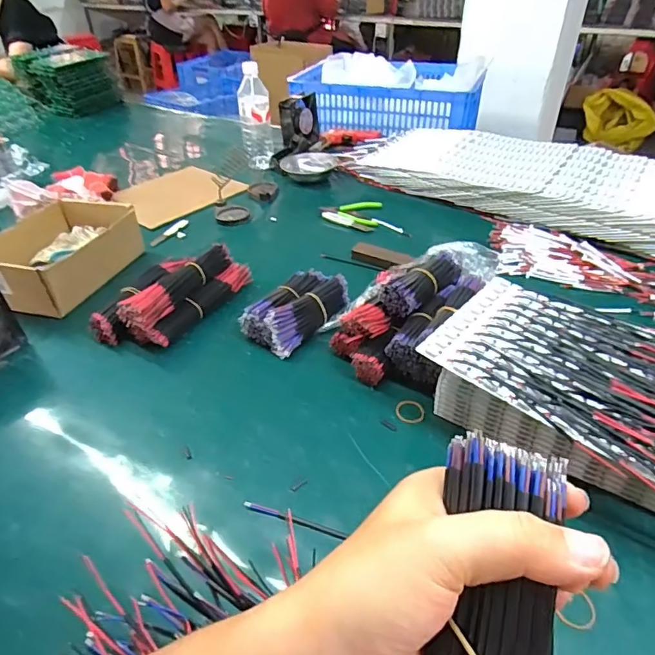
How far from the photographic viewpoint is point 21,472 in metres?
0.521

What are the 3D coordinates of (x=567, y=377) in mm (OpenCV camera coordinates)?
(245, 51, 498)

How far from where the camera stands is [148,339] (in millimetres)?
648

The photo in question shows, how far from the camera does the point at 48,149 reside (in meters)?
1.486

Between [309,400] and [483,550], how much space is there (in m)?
0.431

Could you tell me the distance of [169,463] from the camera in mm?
516

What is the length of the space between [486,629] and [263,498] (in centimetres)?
34.3

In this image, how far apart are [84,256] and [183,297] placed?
0.647 feet

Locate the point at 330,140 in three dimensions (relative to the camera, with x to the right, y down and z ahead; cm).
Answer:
(0.8, -49.7, 129.6)

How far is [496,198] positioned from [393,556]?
2.917ft

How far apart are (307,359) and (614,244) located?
0.595 metres

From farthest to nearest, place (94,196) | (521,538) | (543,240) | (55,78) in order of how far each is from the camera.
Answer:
1. (55,78)
2. (94,196)
3. (543,240)
4. (521,538)

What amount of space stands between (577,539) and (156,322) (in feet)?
1.864

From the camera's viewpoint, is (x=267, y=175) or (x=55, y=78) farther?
(x=55, y=78)

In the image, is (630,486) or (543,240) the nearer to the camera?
(630,486)

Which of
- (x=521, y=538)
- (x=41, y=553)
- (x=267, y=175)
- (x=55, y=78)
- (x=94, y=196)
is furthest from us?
(x=55, y=78)

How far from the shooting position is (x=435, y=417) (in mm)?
571

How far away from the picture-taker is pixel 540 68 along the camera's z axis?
1.922m

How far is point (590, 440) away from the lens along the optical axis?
0.438m

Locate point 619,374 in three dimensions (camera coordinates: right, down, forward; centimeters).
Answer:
(29.6, 4.7, 49.5)

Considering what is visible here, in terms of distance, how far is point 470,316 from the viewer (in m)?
0.573

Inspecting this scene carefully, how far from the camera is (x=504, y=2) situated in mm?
1832

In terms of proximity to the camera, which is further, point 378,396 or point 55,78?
point 55,78
